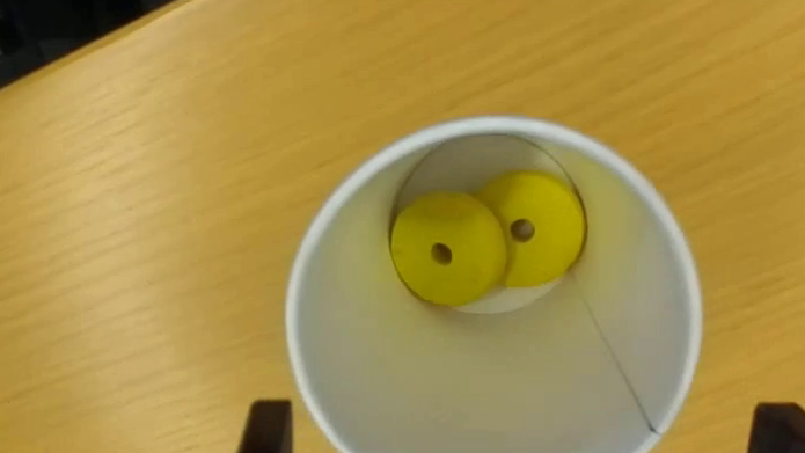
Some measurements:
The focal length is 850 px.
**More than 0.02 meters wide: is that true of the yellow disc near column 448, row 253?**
yes

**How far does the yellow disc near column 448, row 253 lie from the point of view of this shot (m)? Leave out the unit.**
0.277

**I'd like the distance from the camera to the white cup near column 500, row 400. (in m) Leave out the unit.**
0.238

